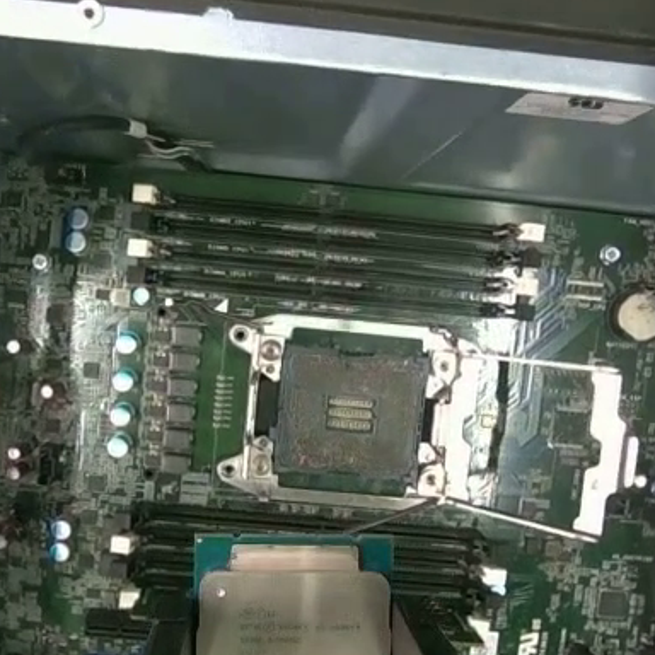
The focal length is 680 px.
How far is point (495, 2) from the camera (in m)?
0.121
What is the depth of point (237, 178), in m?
0.270
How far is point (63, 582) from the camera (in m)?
0.283
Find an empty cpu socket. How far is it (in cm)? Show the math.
Location: (352, 413)
Opposite edges: (278, 405), (421, 421)
Apparent size = sqrt((421 - 278)^2 + (421 - 405)^2) = 144 px
Real size ≈ 5.9 cm
Depth = focal length * real size / apparent size = 680 * 5.9 / 144 = 27.9 cm
